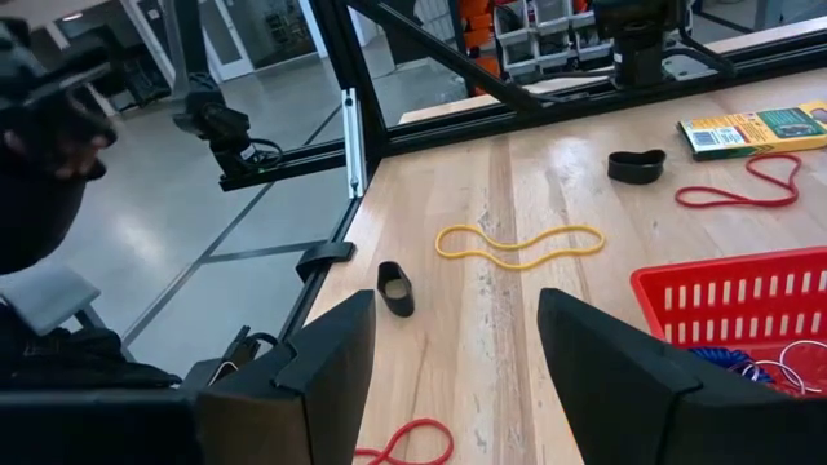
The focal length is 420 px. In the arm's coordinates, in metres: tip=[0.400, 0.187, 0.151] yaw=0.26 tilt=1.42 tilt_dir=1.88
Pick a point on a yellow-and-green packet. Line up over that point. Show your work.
Yellow-and-green packet: at (757, 129)
Where the gripper would land: below the image
Gap right in the image ≈ 0.282 m
Gap up in the image ≈ 0.302 m
Image right, in the arm's axes = (cos(yaw), sin(yaw)) = (cos(0.26), sin(0.26)) = (0.966, 0.257)
Image up, in the arm's axes = (-sin(yaw), cos(yaw)) = (-0.257, 0.966)
Move = gap right × image right + gap up × image up = 0.282 × (0.966, 0.257) + 0.302 × (-0.257, 0.966) = (0.195, 0.364) m
Target = tip + move = (0.400, 0.187) + (0.195, 0.364) = (0.595, 0.551) m
Distance to move = √(0.195² + 0.364²) = 0.413 m
Already lined up (within 0.02 m)? 0.413 ≥ 0.02, so no
